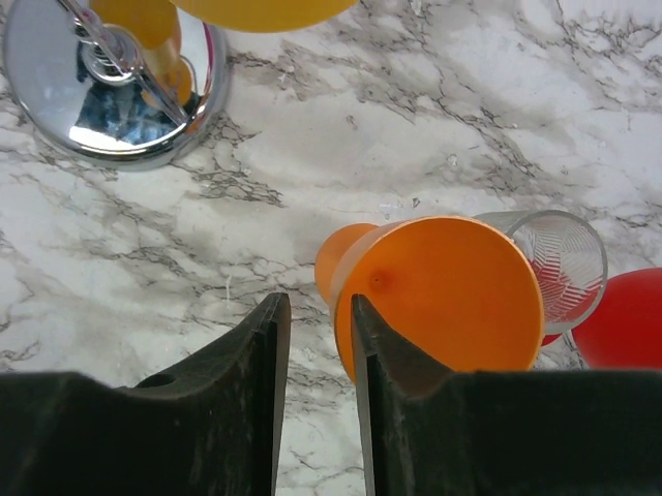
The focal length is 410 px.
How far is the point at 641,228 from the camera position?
0.346 metres

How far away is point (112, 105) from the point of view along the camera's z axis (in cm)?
27.3

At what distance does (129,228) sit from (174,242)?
0.109 feet

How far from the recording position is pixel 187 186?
0.988ft

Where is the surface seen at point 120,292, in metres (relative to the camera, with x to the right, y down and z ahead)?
(-0.159, 0.031, 0.300)

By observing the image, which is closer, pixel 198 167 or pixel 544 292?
pixel 544 292

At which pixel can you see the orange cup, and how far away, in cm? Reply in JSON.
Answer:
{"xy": [445, 289], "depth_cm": 17.1}

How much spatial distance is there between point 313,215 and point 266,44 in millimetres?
132

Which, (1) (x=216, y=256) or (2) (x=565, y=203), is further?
(2) (x=565, y=203)

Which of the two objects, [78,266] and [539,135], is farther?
[539,135]

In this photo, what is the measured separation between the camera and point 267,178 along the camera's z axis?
0.307 meters

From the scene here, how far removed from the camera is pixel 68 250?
29.4 cm

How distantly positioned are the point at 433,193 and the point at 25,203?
0.304m

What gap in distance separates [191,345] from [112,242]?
97 millimetres

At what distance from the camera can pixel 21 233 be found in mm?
290

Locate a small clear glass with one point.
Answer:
[553, 256]

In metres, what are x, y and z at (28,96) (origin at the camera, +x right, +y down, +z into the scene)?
(-0.204, -0.103, 0.267)

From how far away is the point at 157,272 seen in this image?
30.2 cm

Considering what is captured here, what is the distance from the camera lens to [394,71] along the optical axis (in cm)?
31.4
